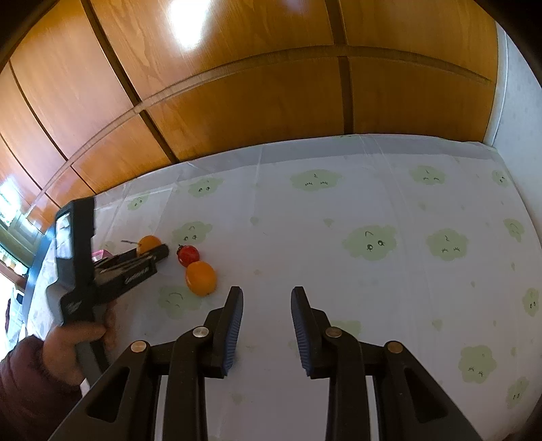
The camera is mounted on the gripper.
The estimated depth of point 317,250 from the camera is 22.2 centimeters.
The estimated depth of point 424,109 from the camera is 25.0 centimeters.
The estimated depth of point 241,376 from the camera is 16.7 centimeters.
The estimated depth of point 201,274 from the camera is 21.1 centimeters.
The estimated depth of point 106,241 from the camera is 33.3 centimeters.
